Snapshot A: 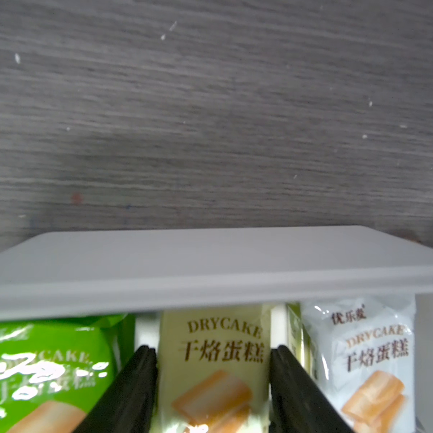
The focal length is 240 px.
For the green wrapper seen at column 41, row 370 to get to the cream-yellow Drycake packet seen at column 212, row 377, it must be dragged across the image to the right.
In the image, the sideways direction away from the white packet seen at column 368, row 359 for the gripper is left.
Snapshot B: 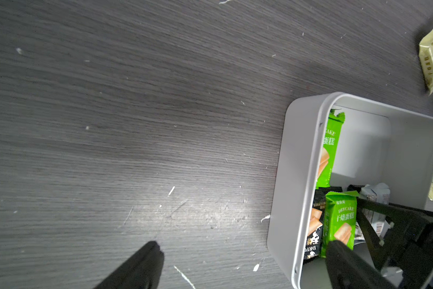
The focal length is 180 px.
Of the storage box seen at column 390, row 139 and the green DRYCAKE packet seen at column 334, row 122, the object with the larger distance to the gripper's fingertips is the storage box.
